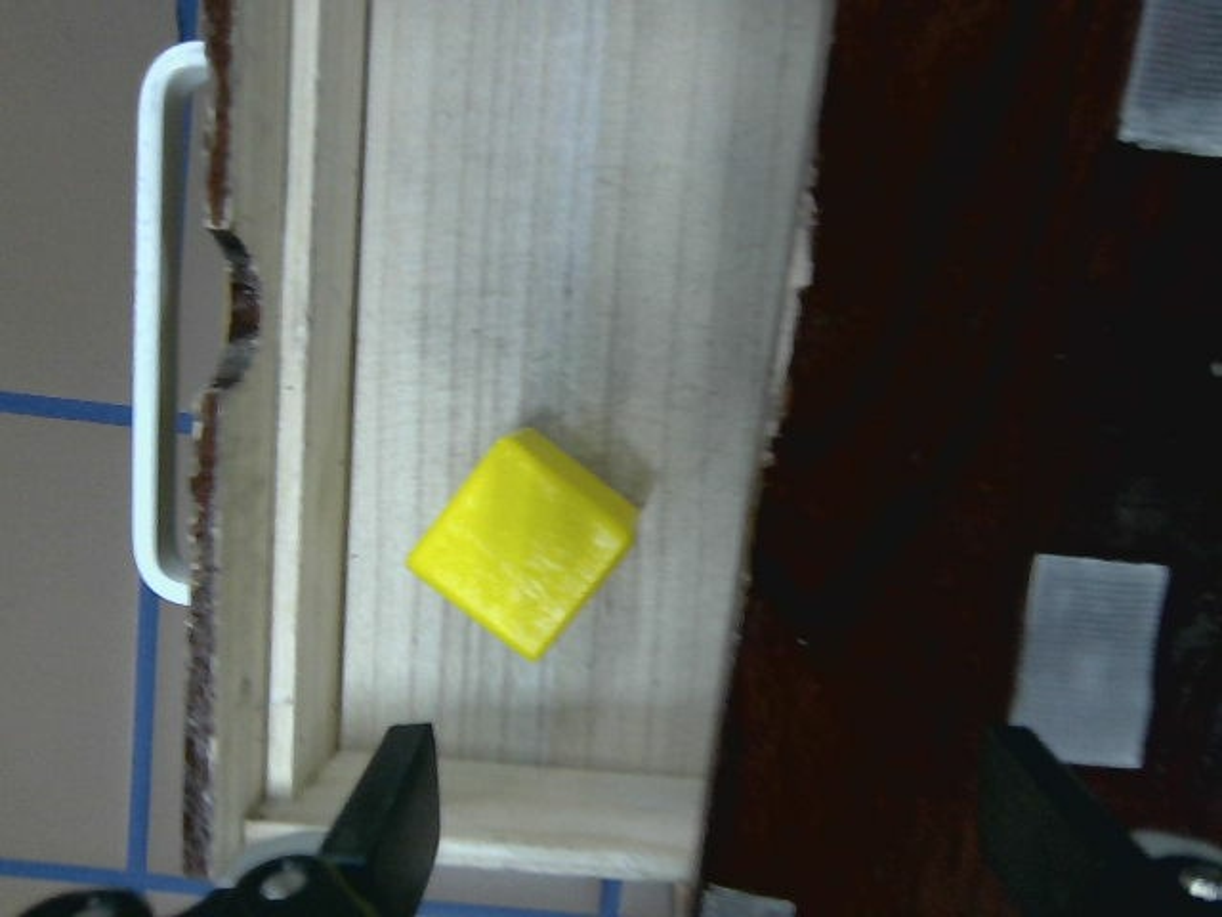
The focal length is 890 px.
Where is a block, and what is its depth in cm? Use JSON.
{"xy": [527, 539], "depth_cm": 25.8}
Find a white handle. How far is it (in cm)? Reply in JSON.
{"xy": [176, 75], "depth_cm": 25.6}
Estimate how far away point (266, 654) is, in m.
0.271
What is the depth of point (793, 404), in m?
0.212
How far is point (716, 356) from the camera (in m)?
0.294
